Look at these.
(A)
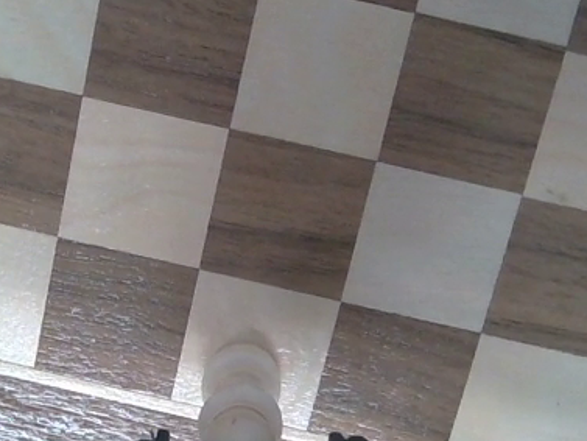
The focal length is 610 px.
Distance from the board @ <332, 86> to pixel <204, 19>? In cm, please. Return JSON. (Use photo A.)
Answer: {"estimate_cm": 2.8}
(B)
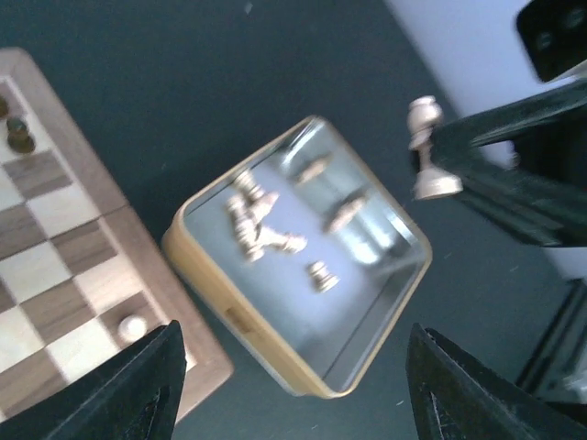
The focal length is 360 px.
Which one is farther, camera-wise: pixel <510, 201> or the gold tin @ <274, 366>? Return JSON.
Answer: {"estimate": "gold tin @ <274, 366>"}
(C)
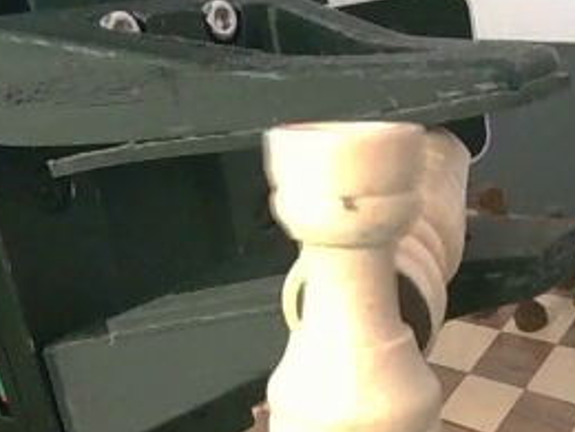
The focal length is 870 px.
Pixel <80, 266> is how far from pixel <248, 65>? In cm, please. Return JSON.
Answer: {"estimate_cm": 4.9}
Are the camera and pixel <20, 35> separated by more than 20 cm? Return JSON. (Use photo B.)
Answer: {"estimate": true}
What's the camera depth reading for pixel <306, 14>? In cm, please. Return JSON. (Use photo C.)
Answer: {"estimate_cm": 15.1}
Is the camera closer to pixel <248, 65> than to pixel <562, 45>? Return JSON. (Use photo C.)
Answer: {"estimate": true}
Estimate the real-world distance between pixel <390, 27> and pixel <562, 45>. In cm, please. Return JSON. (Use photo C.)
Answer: {"estimate_cm": 52.9}
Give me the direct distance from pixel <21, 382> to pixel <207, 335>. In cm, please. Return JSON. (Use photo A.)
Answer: {"estimate_cm": 4.3}
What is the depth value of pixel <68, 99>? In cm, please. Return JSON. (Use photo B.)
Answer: {"estimate_cm": 29.1}
